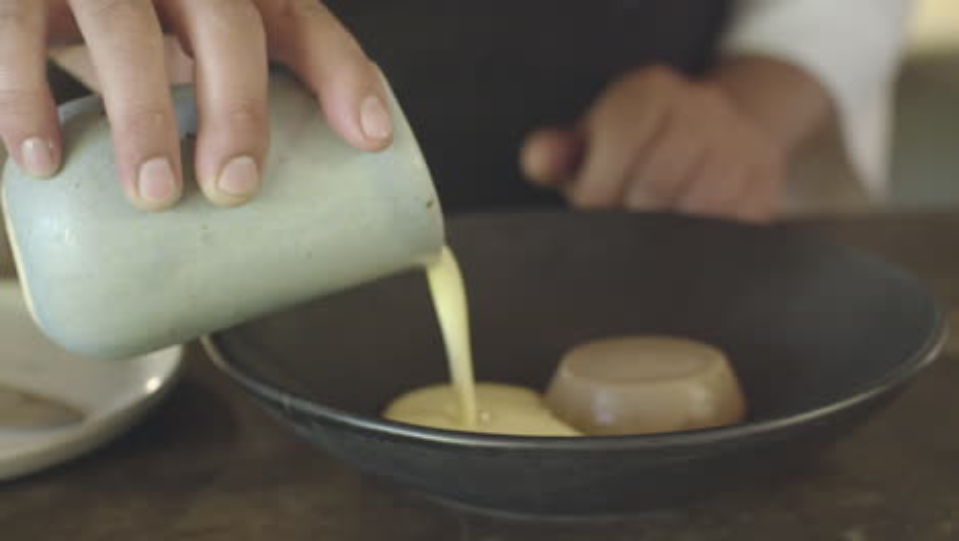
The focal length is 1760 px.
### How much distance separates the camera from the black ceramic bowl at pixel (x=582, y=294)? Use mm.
~625 millimeters

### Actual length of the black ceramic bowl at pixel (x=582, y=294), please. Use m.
~0.235 meters

